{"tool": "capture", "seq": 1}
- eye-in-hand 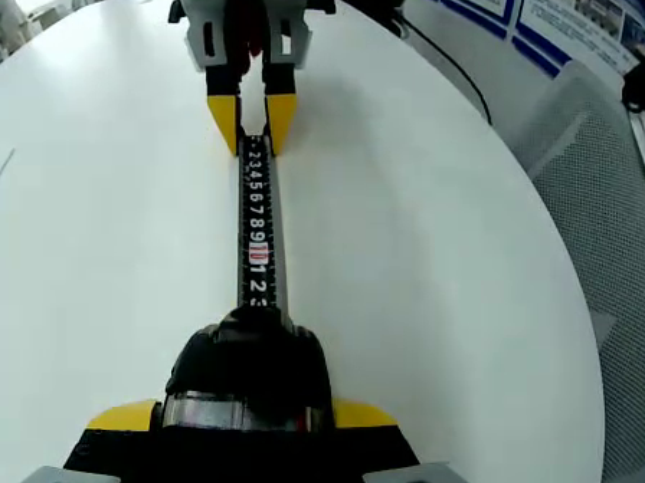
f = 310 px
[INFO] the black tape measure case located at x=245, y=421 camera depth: 6.6 centimetres
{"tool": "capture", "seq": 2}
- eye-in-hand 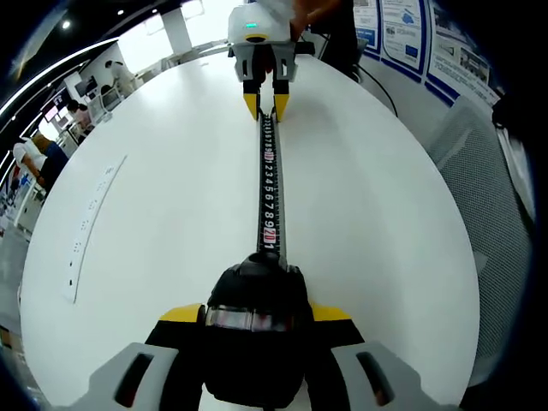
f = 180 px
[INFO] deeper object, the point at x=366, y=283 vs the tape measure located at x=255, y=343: The point at x=366, y=283
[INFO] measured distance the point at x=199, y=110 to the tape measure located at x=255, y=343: 41.1 centimetres
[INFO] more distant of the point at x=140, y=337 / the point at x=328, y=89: The point at x=328, y=89
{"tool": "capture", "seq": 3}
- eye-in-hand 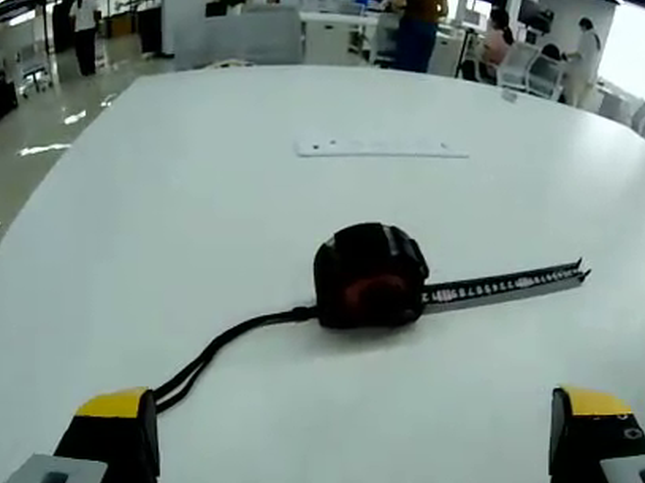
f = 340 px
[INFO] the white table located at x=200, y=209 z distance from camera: 38.2 centimetres
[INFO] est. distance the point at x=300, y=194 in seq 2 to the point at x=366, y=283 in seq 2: 10.9 centimetres
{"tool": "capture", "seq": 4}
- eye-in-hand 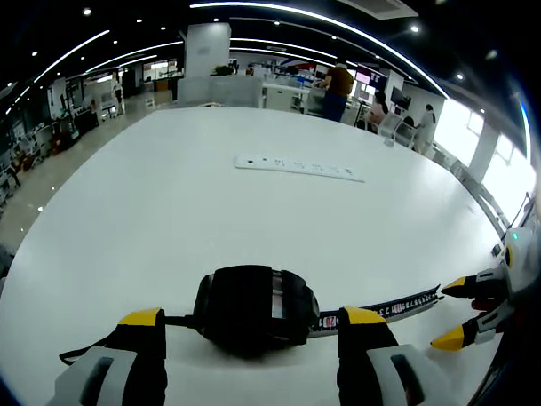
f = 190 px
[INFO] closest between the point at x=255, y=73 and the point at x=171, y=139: The point at x=171, y=139
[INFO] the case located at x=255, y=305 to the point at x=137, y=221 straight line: 22.3 centimetres
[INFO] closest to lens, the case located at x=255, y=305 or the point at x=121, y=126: The case located at x=255, y=305
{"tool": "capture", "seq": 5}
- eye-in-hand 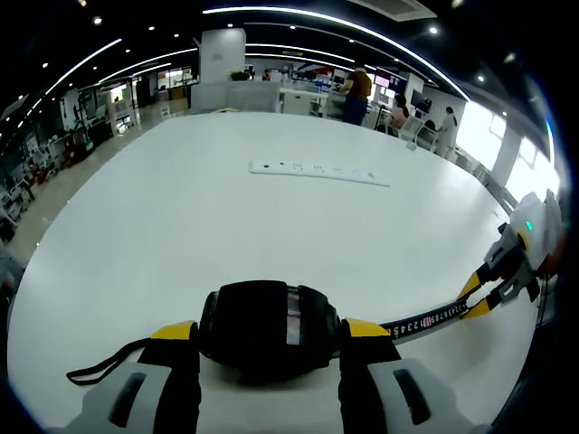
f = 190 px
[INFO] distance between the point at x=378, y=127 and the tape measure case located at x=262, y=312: 340.0 centimetres
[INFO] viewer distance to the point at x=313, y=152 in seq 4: 47.8 centimetres
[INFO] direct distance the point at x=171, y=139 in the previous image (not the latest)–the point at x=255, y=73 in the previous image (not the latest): 535.6 centimetres
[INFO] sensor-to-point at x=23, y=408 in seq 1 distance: 9.1 centimetres
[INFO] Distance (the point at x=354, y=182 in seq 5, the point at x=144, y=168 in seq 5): 44.7 centimetres
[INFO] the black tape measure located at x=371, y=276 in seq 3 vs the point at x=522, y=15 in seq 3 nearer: The black tape measure located at x=371, y=276 in seq 3
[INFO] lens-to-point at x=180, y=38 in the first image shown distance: 38.5 centimetres
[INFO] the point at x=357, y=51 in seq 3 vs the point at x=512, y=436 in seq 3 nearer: The point at x=512, y=436 in seq 3
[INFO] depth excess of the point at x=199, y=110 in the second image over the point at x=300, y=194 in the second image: 14.4 centimetres
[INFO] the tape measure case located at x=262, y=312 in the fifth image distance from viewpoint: 7.8 centimetres
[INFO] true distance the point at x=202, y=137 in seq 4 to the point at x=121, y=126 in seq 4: 363.8 centimetres
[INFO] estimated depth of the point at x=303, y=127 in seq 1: 25.0 centimetres
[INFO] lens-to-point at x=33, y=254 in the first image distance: 14.6 centimetres
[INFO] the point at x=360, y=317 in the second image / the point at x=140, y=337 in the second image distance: 20.4 centimetres
